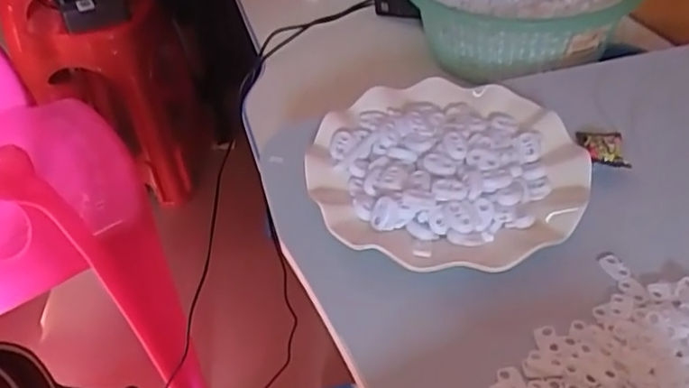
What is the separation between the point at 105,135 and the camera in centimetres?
112.5

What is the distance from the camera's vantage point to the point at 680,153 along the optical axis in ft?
1.507

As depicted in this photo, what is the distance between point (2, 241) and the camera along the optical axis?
769 millimetres

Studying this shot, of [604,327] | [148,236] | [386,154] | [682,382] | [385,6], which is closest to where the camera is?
[682,382]

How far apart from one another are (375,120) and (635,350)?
226 mm

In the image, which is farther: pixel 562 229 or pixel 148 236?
pixel 148 236

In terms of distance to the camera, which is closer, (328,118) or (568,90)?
(328,118)

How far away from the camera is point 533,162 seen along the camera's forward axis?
417mm

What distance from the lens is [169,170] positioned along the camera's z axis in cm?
169.4

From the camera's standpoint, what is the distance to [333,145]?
435 millimetres

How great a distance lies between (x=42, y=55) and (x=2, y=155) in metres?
0.910

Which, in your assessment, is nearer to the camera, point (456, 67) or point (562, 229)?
point (562, 229)

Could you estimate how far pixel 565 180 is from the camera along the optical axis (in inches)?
15.95

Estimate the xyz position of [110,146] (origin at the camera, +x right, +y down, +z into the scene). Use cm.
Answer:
(-41.5, -8.4, 112.0)

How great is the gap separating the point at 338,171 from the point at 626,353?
202 millimetres

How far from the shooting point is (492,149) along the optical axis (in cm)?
41.4

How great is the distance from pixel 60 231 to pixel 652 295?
0.651m

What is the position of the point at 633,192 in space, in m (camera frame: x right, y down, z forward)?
(0.201, -0.001, 0.439)

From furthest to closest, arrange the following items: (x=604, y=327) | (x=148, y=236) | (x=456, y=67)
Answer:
(x=148, y=236)
(x=456, y=67)
(x=604, y=327)

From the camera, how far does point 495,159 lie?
1.335ft

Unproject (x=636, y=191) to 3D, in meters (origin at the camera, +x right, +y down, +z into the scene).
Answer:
(0.203, -0.002, 0.439)

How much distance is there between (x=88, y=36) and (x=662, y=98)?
1.290 metres

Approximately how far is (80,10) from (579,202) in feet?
4.610
